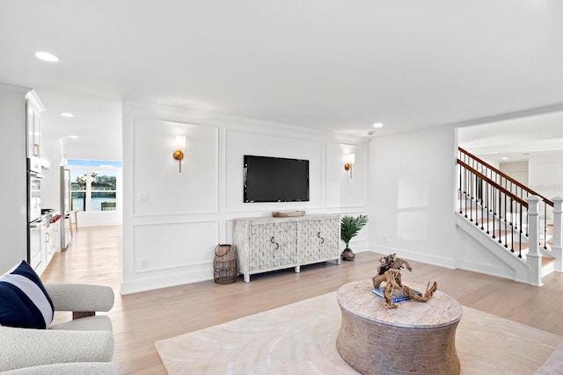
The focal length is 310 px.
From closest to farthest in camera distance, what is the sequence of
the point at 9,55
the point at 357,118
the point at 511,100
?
the point at 9,55 < the point at 511,100 < the point at 357,118

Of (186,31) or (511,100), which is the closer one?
(186,31)

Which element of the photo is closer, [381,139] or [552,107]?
[552,107]

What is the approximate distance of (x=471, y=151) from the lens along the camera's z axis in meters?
8.28

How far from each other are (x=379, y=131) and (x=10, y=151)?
5305 millimetres

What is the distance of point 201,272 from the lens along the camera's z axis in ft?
14.2

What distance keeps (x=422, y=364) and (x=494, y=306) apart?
2.04 metres

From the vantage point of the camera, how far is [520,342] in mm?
2527

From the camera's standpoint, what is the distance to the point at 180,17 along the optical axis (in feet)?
6.38

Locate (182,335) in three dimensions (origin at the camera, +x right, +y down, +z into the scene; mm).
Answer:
(-861, 1294, 2658)

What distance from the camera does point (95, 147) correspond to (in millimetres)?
7535

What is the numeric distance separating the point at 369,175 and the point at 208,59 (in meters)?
4.63

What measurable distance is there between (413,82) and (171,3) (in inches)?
93.3

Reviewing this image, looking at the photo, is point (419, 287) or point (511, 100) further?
point (511, 100)

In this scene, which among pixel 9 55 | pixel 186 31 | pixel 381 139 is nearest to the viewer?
pixel 186 31

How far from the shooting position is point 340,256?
551cm

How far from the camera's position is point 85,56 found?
2514 millimetres

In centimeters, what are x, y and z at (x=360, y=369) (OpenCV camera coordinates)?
(54, 126, 211)

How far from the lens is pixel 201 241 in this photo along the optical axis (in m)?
4.36

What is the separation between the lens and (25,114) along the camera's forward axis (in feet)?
11.0

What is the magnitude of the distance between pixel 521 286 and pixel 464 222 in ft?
3.81

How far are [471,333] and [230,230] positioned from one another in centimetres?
316

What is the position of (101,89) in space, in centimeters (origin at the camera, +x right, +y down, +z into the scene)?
(-196, -107, 333)
